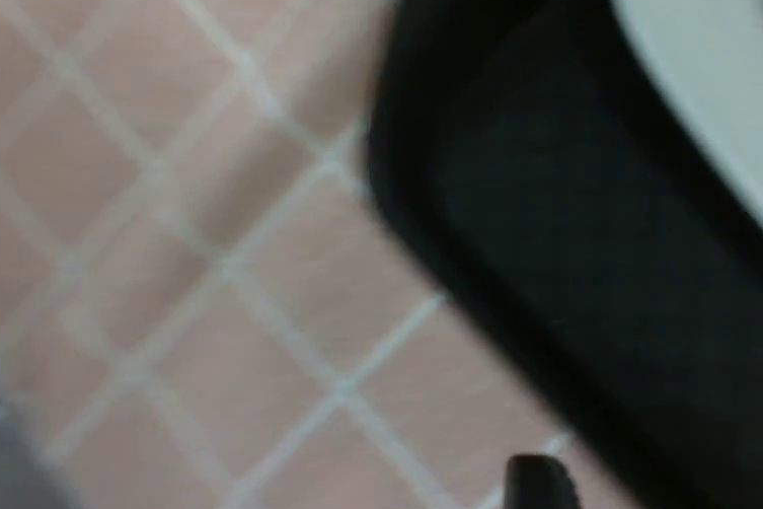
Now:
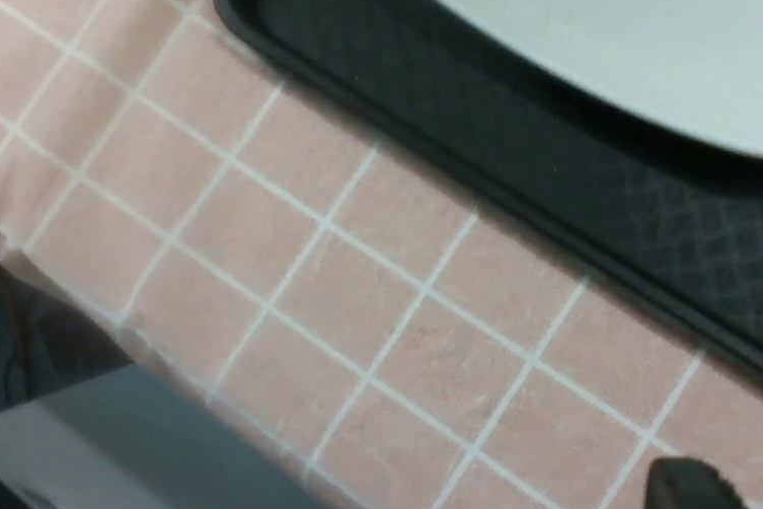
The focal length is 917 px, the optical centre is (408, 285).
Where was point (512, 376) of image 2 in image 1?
out of view
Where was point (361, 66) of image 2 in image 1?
[567, 294]
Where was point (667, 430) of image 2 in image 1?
out of view
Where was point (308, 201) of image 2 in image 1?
[449, 491]
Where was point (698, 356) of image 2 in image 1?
out of view
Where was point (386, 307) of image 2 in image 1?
out of view
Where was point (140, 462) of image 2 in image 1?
hidden
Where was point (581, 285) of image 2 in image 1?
out of view
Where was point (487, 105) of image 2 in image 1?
out of view
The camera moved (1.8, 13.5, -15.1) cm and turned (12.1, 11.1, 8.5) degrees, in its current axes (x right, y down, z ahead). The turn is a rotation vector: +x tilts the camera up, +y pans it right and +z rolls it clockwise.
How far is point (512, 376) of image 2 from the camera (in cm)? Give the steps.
Same point in image 1: out of view, so can't triangulate
Estimated depth ≈ 34.4 cm
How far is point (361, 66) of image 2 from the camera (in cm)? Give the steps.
Same point in image 1: (567, 294)
Lens distortion: small
Corrected for the turn = (567, 294) rotated by (-12.1, -11.1, -8.5) degrees = (403, 478)
Disparity in y = 478 − 66 = 412 px
Pixels from centre = 478 − 285 = 193 px
Depth = (focal length × move down − pixels from centre × move ahead) ÷ disparity = (917 × 13.5 − 193 × (-15.1)) ÷ 412 = (12379.5 − (-2914.3)) ÷ 412 = 15293.8 ÷ 412 = 37.1 cm
